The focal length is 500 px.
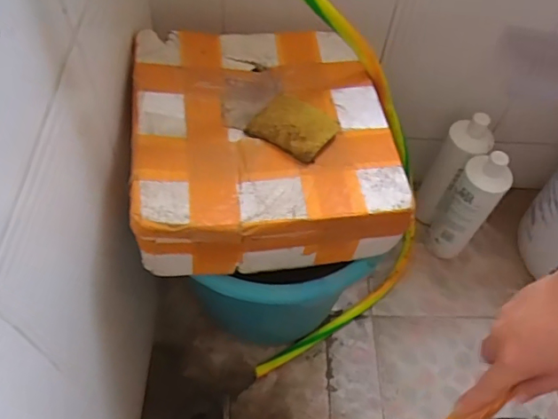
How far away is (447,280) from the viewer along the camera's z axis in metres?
0.93

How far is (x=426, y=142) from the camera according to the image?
94.4cm

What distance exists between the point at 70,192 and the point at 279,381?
0.52 meters

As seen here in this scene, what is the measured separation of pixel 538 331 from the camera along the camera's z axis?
355 mm

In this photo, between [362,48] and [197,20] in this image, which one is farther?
[197,20]

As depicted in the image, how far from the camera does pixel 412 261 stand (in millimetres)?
933

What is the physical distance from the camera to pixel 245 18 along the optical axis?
0.75 meters

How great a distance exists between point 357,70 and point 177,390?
570 millimetres

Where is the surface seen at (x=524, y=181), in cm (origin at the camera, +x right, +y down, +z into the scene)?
(51.4, -5.8, 104.0)

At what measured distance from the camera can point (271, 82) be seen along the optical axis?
0.63 metres

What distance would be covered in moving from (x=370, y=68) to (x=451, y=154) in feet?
1.24

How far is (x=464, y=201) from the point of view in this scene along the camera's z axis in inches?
32.29

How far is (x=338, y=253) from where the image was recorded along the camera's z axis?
1.903 feet

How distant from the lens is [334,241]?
55.3 centimetres

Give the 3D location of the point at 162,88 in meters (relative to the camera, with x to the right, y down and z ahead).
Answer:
(-0.138, -0.144, 0.592)

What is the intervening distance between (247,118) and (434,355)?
1.740ft

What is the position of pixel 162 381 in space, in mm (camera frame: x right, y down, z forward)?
(-190, 281, 814)

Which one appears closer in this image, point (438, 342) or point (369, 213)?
point (369, 213)

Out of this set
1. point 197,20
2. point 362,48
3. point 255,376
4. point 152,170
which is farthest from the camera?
point 255,376

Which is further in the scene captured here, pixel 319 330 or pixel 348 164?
pixel 319 330

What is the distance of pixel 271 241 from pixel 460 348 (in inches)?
19.32

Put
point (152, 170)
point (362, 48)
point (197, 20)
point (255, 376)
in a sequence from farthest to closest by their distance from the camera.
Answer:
1. point (255, 376)
2. point (197, 20)
3. point (362, 48)
4. point (152, 170)

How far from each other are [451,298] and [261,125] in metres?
0.53
